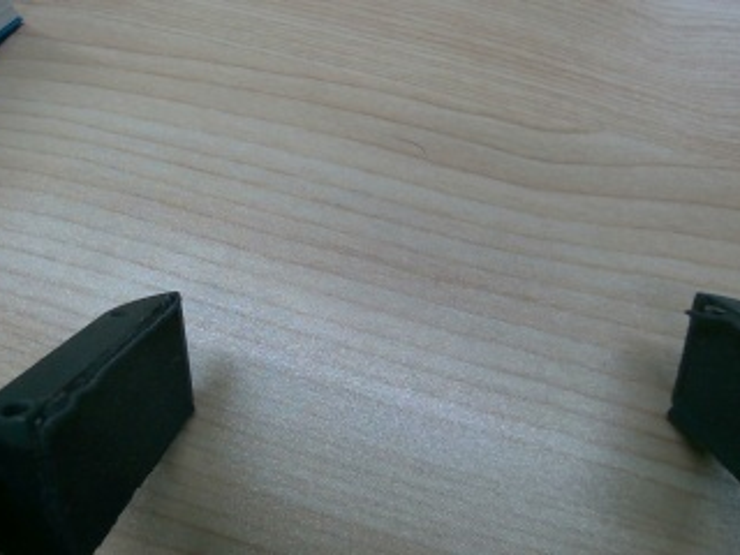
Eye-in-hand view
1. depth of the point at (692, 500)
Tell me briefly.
Along the camera's viewing axis, the point at (692, 500) is 3.4 inches out.
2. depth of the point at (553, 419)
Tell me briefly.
Along the camera's viewing axis, the point at (553, 419) is 3.7 inches out.
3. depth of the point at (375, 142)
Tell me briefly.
Along the camera's viewing axis, the point at (375, 142) is 4.9 inches out.
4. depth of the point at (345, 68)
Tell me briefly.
Along the camera's viewing axis, the point at (345, 68) is 5.4 inches out.
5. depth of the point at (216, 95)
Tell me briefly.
Along the camera's viewing axis, the point at (216, 95) is 5.3 inches out.
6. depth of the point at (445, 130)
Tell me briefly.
Along the camera's viewing axis, the point at (445, 130) is 4.9 inches out.
